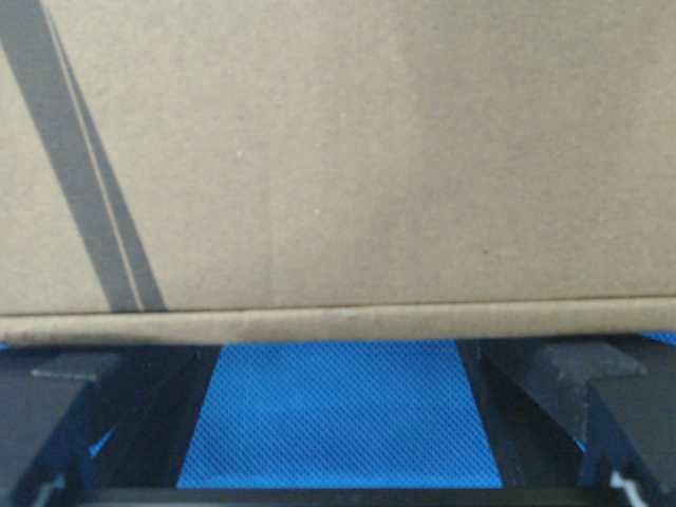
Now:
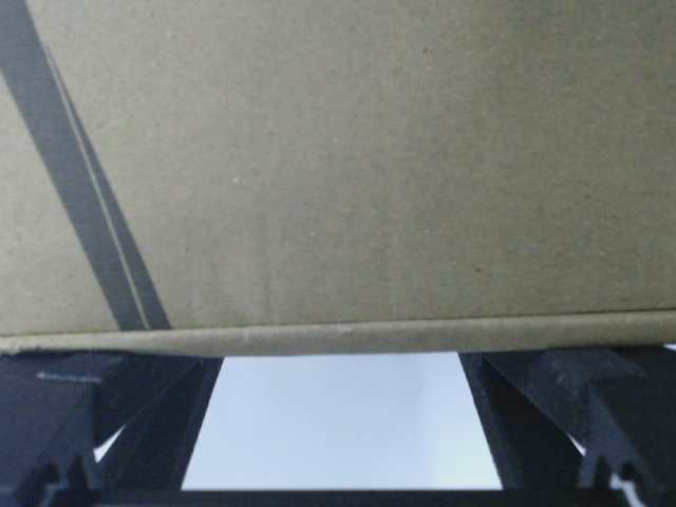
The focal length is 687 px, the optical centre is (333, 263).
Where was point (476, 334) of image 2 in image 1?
moved
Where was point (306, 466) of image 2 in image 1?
out of view
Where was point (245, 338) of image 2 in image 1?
moved
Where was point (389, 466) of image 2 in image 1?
out of view
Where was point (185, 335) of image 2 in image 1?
moved
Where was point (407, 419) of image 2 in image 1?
out of view
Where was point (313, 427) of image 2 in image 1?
out of view
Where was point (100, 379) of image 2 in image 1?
on the gripper
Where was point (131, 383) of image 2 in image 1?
on the gripper
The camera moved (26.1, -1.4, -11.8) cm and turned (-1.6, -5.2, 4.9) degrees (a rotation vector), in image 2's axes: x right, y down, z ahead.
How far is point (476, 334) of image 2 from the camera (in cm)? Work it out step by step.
In image 1: it moved, so can't triangulate
Estimated depth ≈ 9.9 cm
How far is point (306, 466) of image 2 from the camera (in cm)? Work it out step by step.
In image 1: out of view, so can't triangulate
Estimated depth ≈ 30.1 cm
